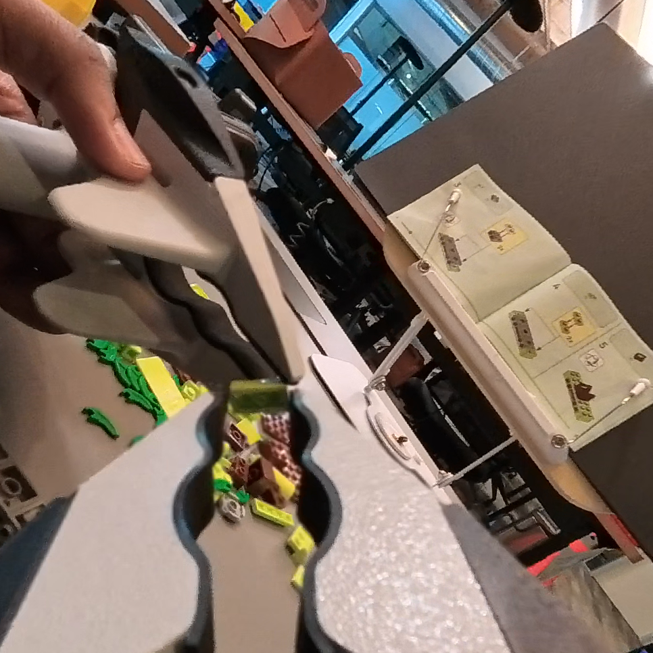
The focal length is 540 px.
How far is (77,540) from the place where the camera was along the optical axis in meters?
0.08

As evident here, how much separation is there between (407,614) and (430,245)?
19.63 inches

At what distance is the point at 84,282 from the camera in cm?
17.1

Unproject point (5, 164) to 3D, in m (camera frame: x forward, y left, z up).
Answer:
(0.163, 0.095, 0.046)

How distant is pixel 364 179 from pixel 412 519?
0.53 m

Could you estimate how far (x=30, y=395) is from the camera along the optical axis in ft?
0.68

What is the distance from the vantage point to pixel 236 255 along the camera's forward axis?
162 mm

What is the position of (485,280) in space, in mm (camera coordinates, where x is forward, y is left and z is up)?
(529, -137, 34)

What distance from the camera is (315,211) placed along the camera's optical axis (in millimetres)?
2186

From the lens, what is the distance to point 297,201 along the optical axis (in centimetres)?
234.2

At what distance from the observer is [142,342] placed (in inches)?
6.49

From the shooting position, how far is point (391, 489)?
9.5cm

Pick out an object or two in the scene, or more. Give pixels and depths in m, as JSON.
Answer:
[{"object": "open instruction booklet", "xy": [530, 305], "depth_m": 0.517}]
